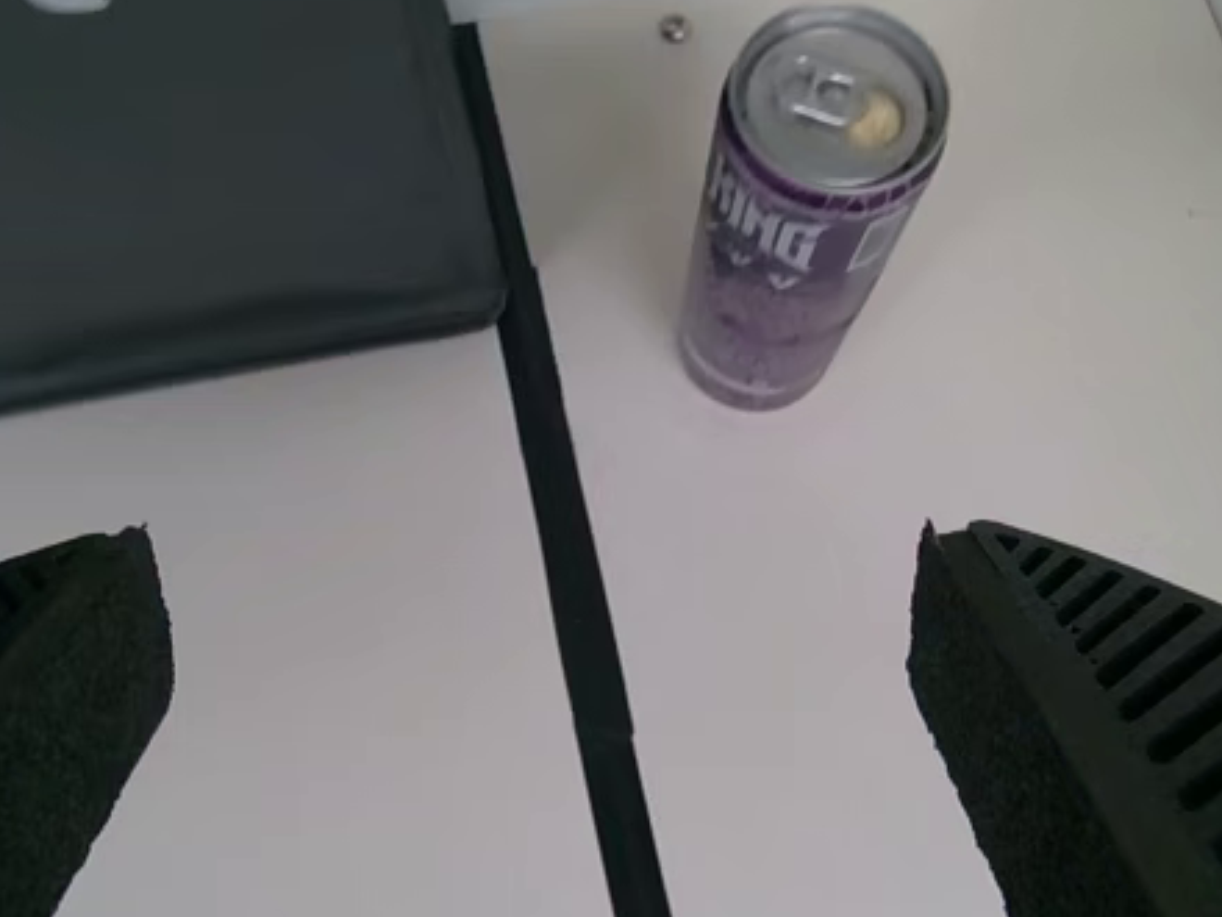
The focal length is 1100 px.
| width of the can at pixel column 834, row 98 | 5.2 centimeters |
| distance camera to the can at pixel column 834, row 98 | 26.6 centimeters |
